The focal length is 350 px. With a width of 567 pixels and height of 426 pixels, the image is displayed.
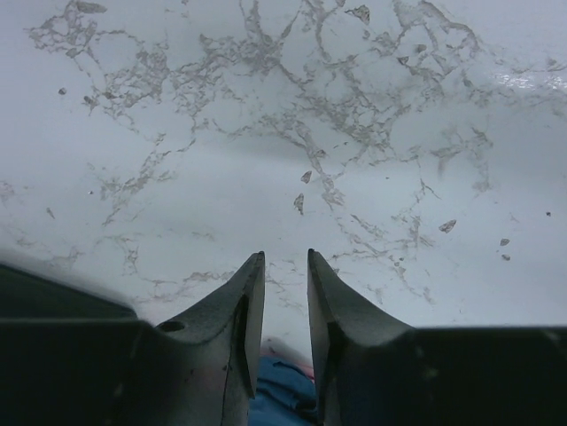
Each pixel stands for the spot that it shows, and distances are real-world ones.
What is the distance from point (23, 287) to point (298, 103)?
13.26 inches

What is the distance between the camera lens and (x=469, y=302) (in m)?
0.24

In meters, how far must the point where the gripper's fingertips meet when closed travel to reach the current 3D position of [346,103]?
0.09

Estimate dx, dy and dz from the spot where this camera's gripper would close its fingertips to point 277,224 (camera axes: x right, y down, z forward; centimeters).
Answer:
(-0.6, -1.1, 9.3)

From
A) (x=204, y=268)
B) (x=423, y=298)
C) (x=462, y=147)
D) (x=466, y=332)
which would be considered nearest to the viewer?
(x=466, y=332)

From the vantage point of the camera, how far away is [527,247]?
0.20 m

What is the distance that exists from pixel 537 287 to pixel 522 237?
4.2cm

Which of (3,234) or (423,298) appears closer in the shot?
(423,298)

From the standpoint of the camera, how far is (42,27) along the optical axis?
0.667 ft

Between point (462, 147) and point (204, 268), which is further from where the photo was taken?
point (204, 268)

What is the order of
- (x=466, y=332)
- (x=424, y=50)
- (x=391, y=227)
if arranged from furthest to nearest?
(x=391, y=227) > (x=424, y=50) > (x=466, y=332)

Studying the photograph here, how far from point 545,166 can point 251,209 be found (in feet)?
0.56

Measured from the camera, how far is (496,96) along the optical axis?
0.16m

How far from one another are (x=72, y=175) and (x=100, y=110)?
2.82 inches

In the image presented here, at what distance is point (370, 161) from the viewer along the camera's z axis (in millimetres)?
198

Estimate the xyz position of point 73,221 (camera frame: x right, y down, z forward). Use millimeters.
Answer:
(-187, 6, 299)

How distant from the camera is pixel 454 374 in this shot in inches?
1.22

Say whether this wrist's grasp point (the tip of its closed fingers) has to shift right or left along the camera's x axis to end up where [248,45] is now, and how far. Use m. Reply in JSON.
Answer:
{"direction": "left", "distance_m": 0.019}

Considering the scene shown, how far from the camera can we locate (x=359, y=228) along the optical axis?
8.91 inches

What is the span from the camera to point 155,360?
1.58 inches

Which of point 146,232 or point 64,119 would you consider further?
point 146,232

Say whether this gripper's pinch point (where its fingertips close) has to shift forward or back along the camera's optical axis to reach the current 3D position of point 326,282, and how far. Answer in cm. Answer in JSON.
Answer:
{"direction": "back", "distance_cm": 4.5}

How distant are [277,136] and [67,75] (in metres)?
0.14

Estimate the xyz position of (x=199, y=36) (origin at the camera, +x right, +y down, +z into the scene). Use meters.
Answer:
(-0.047, -0.094, 0.183)

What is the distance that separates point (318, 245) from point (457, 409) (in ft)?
0.70

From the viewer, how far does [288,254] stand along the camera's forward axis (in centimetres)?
25.6

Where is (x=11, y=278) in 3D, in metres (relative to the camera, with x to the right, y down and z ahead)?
(-0.282, 0.065, 0.348)
